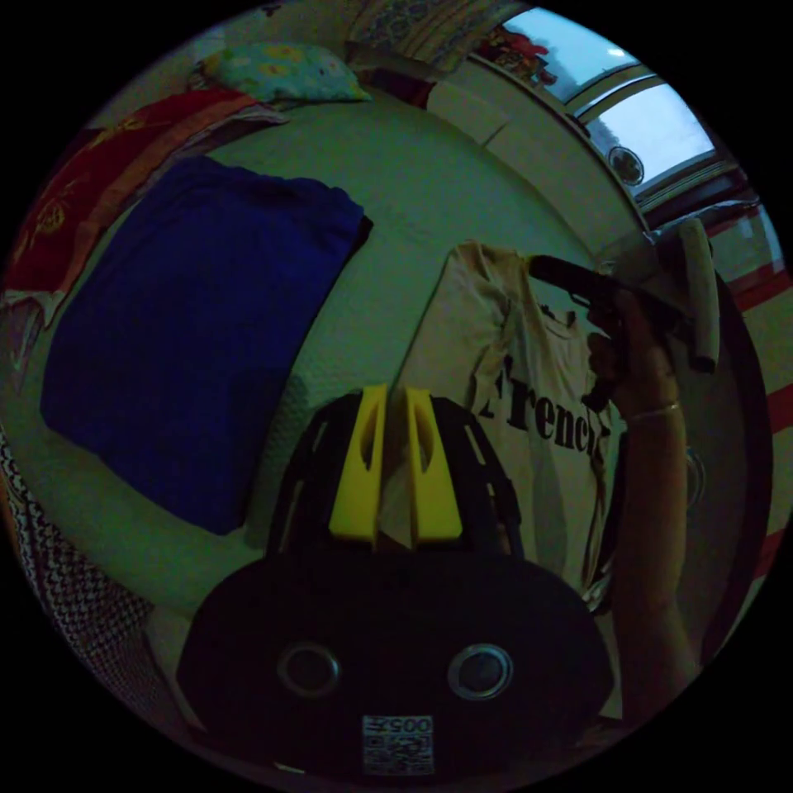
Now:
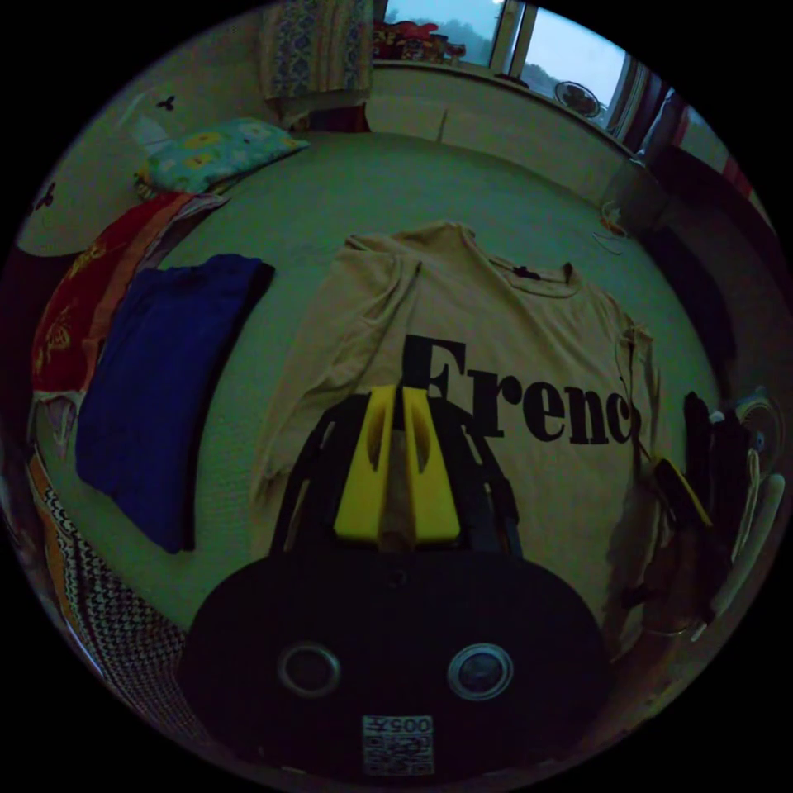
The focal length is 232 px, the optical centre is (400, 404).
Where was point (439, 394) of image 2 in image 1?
[497, 391]
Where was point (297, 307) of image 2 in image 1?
[399, 277]
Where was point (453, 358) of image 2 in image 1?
[504, 366]
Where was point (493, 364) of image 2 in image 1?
[526, 378]
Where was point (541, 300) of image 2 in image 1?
[554, 337]
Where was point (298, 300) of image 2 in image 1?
[399, 270]
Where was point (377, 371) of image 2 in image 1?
[465, 362]
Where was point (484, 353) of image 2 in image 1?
[521, 368]
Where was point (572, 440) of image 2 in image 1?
[556, 441]
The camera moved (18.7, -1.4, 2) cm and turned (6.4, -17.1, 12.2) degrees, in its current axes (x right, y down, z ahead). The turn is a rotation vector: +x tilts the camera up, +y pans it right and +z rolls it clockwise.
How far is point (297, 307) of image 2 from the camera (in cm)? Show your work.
Same point in image 1: (399, 277)
Lens distortion: too large to triangulate
Depth by eye ~ 27.3 cm
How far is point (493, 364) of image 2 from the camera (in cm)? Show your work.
Same point in image 1: (526, 378)
Lens distortion: too large to triangulate
Depth by eye ~ 27.4 cm
